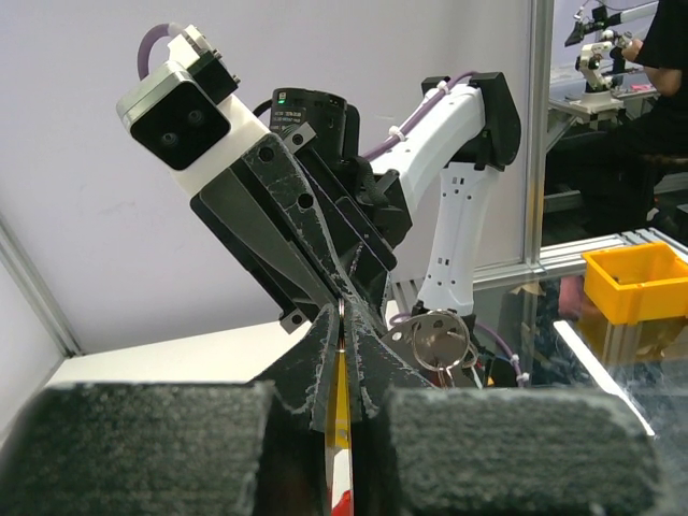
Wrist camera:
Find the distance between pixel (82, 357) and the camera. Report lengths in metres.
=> About 0.873 m.
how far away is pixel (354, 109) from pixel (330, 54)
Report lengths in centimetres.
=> Around 40.1 cm, point to point.
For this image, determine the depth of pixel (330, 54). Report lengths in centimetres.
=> 67.5 cm from the camera.
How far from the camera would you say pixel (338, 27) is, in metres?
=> About 0.657 m.
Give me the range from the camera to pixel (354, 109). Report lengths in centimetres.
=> Around 33.6 cm.
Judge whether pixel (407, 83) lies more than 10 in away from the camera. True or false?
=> True.
